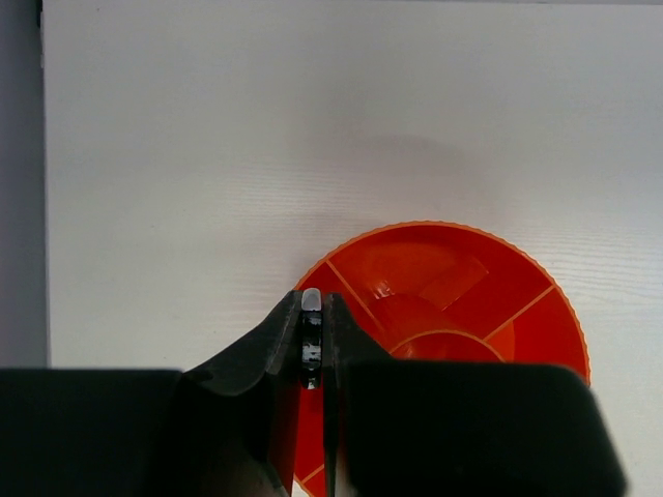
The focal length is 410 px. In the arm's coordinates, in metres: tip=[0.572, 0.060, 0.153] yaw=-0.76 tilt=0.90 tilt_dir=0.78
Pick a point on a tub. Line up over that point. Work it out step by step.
Tub: pixel (457, 280)
Spot straight below the gripper: (312, 300)
Offset right in the picture ≈ 0.086 m
Offset up in the picture ≈ 0.003 m
Picture right, in the arm's axes = (cos(yaw), sin(yaw)) = (cos(-0.76), sin(-0.76)) = (0.725, -0.689)
Picture up, in the arm's axes = (-sin(yaw), cos(yaw)) = (0.689, 0.725)
Move = offset right × picture right + offset up × picture up = 0.086 × (0.725, -0.689) + 0.003 × (0.689, 0.725) = (0.064, -0.057) m
New position = tip + move = (0.572, 0.060) + (0.064, -0.057) = (0.636, 0.003) m
Length of the move = √(0.064² + (-0.057)²) = 0.086 m
Lined up to begin with (within 0.02 m)? 0.086 ≥ 0.02, so no
